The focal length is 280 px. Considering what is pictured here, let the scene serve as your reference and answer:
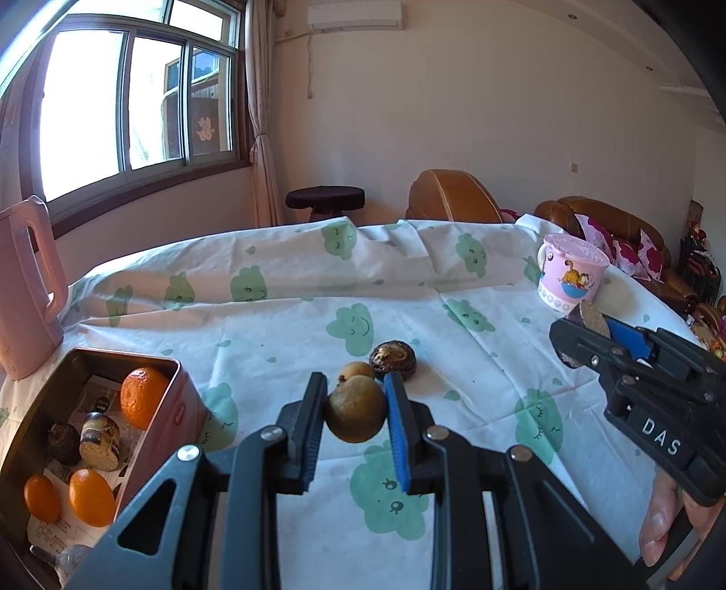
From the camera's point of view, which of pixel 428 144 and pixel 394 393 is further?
pixel 428 144

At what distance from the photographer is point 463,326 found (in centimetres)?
26.4

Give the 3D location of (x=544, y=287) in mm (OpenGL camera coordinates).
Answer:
(256, 31, -312)

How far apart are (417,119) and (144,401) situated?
2483 mm

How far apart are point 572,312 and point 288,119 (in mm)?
2584

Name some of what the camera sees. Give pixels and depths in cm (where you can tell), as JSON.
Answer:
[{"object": "smaller brown fruit", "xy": [356, 371]}, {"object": "dark wrinkled fruit", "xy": [393, 360], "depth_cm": 20.2}, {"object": "pink jug", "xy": [28, 291]}, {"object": "round brown fruit", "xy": [355, 414], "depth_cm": 9.8}, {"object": "cloth", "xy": [282, 327], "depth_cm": 26.2}, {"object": "metal box", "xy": [179, 411], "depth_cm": 13.9}]

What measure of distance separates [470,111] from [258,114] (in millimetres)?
1734

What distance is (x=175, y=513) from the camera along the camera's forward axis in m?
0.042

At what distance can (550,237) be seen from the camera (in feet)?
0.970

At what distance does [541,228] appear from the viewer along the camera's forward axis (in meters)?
0.394

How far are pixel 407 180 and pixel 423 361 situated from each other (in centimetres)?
229.6

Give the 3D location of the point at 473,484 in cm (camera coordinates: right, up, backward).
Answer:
(3.0, -4.4, -5.6)

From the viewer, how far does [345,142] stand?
2.053 m

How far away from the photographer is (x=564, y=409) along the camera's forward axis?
0.166 m

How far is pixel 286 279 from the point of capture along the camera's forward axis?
0.304 meters

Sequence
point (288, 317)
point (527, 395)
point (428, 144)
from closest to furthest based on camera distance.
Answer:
point (527, 395) → point (288, 317) → point (428, 144)

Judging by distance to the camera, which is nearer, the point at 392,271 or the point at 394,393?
the point at 394,393

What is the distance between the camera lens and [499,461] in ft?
0.220
